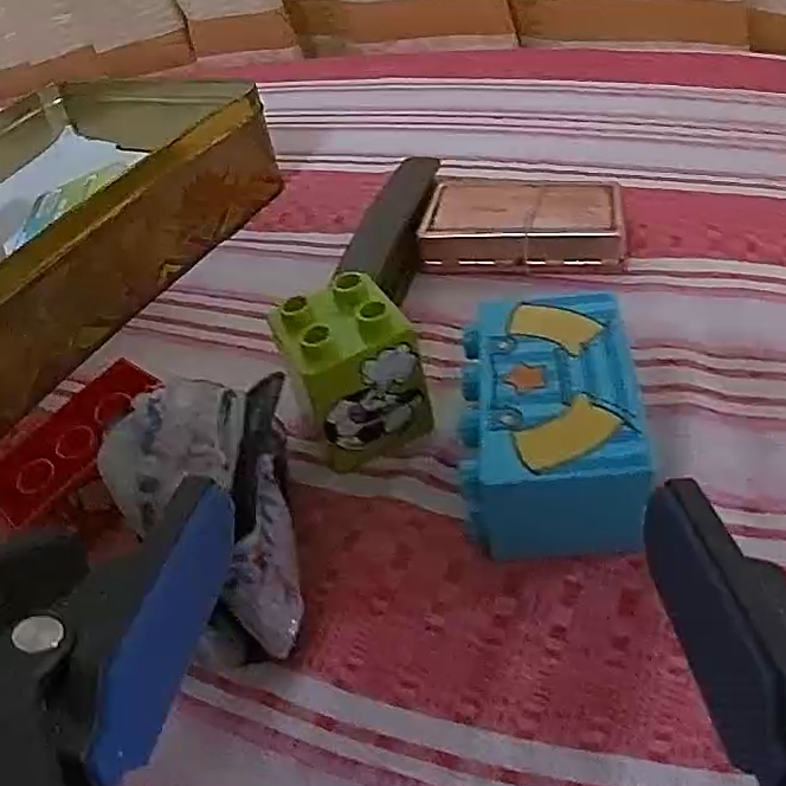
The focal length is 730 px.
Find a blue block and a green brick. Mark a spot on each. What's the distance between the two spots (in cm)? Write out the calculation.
Blue block: at (555, 478), depth ~ 14.7 cm
Green brick: at (352, 350), depth ~ 17.9 cm
Offset across the image ~ 5.2 cm
Depth offset = 17.9 - 14.7 = 3.2 cm
Distance = sqrt(offset across the image**2 + depth offset**2) = sqrt(5.2**2 + 3.2**2) = 6.1 cm
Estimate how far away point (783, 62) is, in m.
0.391
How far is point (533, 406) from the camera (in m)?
0.164
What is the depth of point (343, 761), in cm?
12.9
